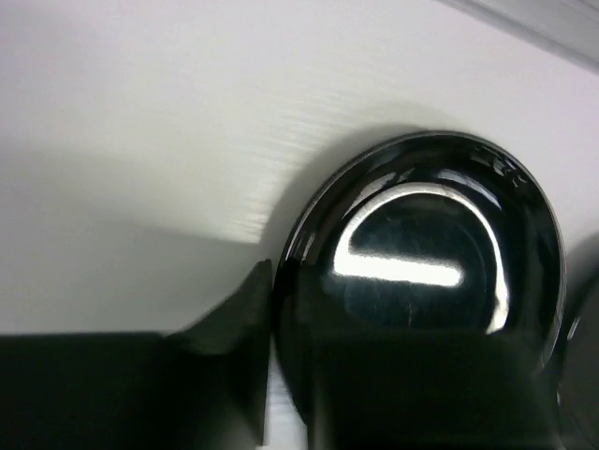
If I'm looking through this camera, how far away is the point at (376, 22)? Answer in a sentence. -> Relative to the camera, the point at (376, 22) sits at a depth of 14.9 centimeters.
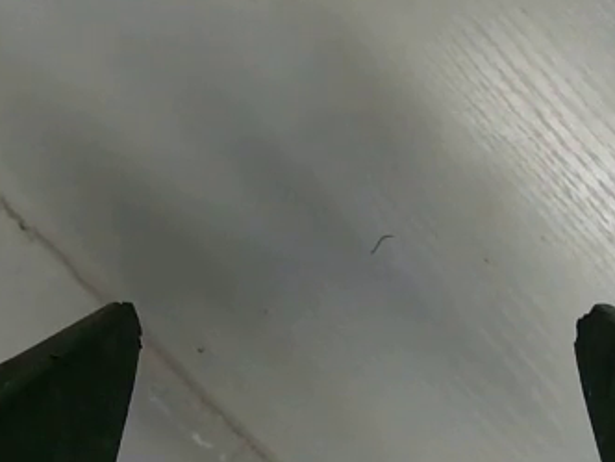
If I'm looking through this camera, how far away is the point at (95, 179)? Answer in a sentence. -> Relative to the camera, the point at (95, 179) sits at a depth of 26.0 centimeters.
